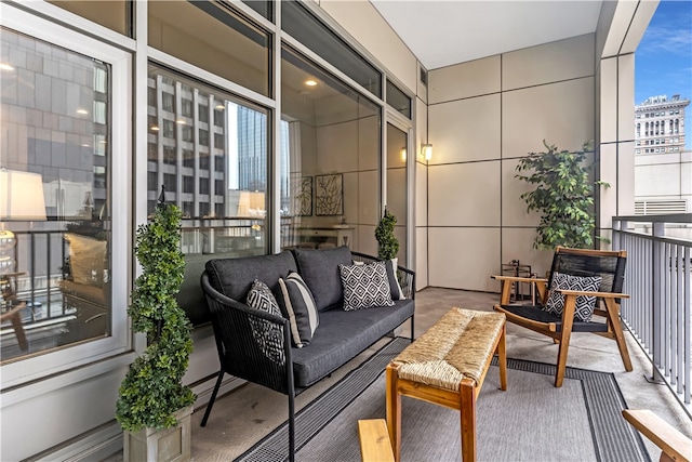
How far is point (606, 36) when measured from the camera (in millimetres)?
3910

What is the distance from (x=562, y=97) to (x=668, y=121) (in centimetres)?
135

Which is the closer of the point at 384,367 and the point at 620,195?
the point at 384,367

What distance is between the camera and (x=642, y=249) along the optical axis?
10.1ft

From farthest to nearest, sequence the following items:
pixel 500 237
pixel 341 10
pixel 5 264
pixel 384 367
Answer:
pixel 500 237 → pixel 341 10 → pixel 384 367 → pixel 5 264

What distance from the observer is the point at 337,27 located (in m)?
3.56

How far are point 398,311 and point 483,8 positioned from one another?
3.78 m

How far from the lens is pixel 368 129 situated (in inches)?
175

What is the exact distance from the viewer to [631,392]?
236cm

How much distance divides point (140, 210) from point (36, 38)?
86cm

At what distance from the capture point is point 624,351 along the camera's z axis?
2.65 m

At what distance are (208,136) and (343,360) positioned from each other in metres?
1.69

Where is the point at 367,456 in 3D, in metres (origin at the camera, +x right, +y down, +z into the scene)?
(0.04, 0.45, 0.70)

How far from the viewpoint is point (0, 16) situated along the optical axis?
4.75 feet

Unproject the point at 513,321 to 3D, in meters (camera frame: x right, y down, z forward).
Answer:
(1.35, 0.74, 2.87)

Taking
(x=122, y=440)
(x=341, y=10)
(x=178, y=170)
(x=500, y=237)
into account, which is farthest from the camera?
(x=500, y=237)

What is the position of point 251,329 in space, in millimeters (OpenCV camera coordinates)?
(-486, 505, 1818)

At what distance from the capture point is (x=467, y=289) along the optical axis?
571cm

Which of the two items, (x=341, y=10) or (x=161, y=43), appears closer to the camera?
(x=161, y=43)

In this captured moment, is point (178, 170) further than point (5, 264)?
Yes

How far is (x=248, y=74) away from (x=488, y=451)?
2.83 m

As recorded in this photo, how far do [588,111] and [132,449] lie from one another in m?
5.98

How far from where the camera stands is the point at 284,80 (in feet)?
9.94
